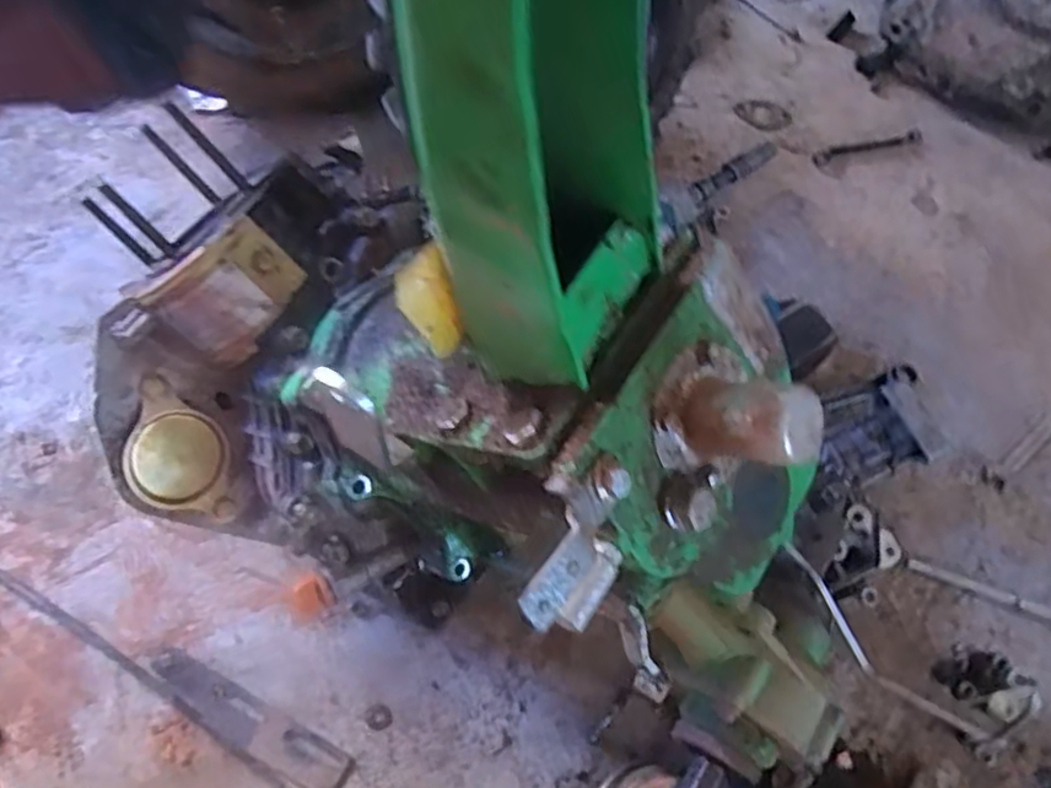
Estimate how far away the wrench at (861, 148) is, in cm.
95.9
